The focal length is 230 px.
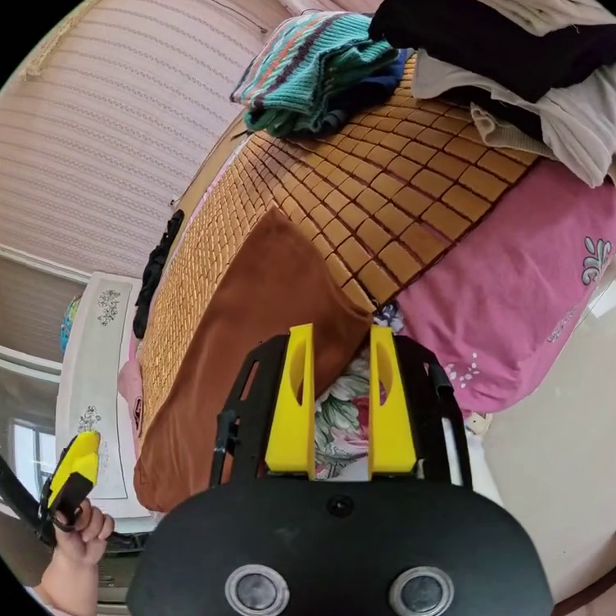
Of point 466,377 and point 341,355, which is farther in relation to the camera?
point 341,355

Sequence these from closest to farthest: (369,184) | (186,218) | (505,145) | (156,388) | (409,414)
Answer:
(409,414) → (505,145) → (369,184) → (156,388) → (186,218)

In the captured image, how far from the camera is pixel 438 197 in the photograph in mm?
187

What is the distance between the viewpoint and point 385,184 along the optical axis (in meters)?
0.239

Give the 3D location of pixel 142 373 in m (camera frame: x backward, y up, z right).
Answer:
(-1.098, -0.348, -0.949)

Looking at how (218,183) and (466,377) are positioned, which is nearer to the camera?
(466,377)

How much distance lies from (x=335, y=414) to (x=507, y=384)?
175mm

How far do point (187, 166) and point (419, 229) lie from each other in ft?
7.194

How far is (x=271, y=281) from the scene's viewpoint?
306 millimetres

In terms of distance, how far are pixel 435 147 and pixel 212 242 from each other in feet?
1.975

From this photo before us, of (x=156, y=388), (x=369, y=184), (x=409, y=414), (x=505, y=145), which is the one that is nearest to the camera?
(x=409, y=414)

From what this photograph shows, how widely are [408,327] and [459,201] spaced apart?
0.129m

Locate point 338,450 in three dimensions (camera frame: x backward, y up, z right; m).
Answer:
(-0.222, -0.157, 0.030)

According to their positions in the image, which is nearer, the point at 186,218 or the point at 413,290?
the point at 413,290

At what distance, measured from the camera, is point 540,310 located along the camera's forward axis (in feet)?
0.404

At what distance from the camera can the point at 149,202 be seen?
1713 mm

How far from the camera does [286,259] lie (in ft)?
0.952

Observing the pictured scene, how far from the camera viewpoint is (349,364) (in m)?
0.216

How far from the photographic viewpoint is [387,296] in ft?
0.658

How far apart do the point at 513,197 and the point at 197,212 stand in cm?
114.2

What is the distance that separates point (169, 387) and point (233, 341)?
18.98 inches

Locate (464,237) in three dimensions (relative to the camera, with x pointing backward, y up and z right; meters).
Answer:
(-0.165, 0.065, 0.134)

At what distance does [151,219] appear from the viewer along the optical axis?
71.72 inches
